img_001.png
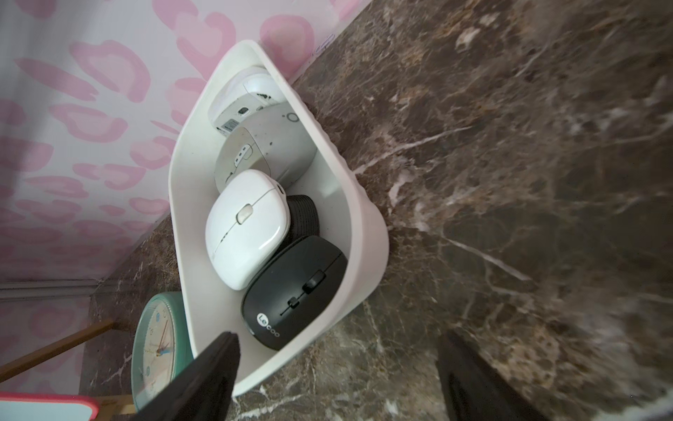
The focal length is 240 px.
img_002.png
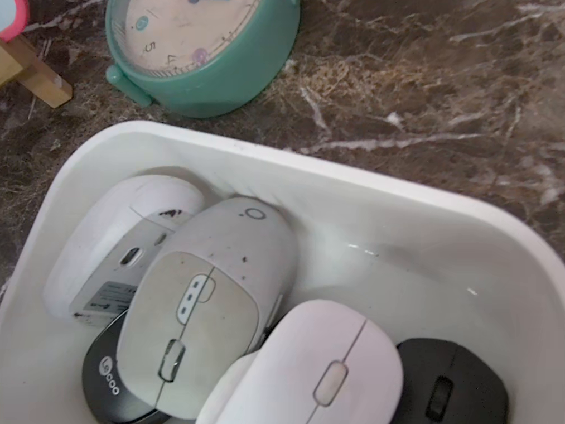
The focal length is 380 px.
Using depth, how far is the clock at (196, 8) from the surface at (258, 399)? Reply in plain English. They're about 8.6 inches apart.
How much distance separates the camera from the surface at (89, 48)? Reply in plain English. Roughly 13.6 inches.
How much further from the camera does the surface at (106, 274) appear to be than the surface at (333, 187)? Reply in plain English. It's 1.9 inches farther away.
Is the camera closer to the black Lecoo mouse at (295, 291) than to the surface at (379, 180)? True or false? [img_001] true
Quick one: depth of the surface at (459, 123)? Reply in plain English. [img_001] Looks like 6.1 inches.
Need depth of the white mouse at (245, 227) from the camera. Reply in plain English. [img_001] About 6.5 inches from the camera.
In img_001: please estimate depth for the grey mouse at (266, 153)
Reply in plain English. I'd estimate 7.6 inches.
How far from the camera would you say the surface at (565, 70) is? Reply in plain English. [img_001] 5.0 inches.
